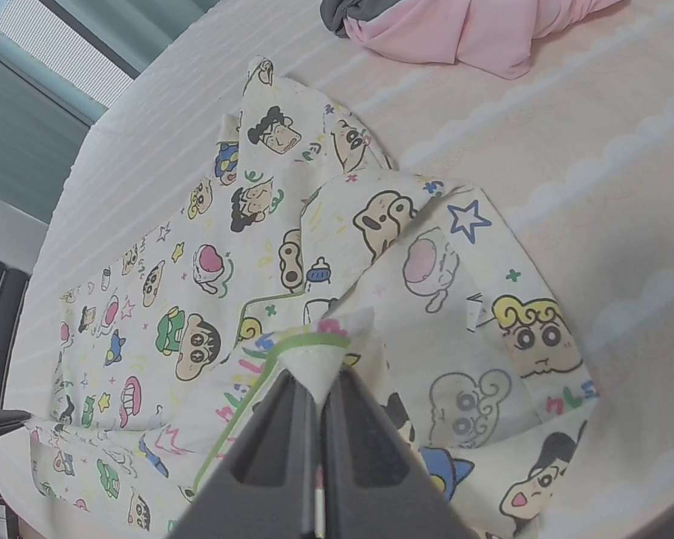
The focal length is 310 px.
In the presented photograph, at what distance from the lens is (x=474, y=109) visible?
0.198 m

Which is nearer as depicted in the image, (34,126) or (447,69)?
(447,69)

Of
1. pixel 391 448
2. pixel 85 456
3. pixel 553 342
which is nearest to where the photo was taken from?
pixel 391 448

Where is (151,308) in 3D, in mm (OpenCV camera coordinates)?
(-198, 49, 306)

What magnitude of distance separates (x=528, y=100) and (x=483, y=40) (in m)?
0.059

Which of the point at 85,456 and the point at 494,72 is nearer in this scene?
the point at 494,72

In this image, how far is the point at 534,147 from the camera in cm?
17.0

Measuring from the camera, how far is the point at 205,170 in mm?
351

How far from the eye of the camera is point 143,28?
1018 mm

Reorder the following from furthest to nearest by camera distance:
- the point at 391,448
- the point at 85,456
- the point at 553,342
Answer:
the point at 85,456 → the point at 553,342 → the point at 391,448

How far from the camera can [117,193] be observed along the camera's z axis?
1.657ft

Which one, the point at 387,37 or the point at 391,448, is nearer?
the point at 391,448

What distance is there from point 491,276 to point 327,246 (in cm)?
10.8

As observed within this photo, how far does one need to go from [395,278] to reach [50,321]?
2.261ft

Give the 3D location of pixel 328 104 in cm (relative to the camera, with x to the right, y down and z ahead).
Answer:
(-0.6, -14.6, 25.1)

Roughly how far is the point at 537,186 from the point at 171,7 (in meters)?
1.640

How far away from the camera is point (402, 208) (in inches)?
7.49

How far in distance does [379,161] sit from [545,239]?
119 millimetres

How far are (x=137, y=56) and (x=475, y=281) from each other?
1784 millimetres

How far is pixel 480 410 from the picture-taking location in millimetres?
135

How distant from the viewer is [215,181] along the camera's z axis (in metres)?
0.302

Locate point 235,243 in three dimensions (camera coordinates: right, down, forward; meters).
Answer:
(-0.089, -0.021, 0.263)

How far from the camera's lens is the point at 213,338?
0.235 m
